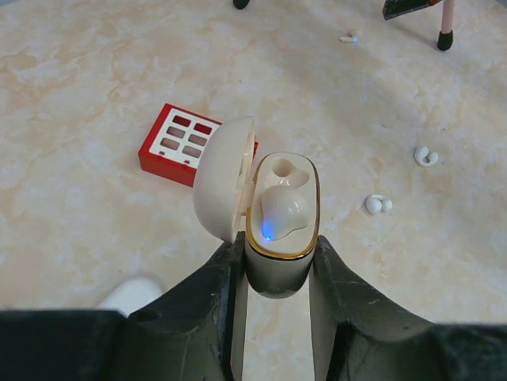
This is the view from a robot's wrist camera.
Tip to tip, the lid measures about 39 mm.
The lid is roughly 17 mm across.
The Euclidean distance from the small stemmed white earbud near 380,204 to the red block near 183,128 measures 214 mm.
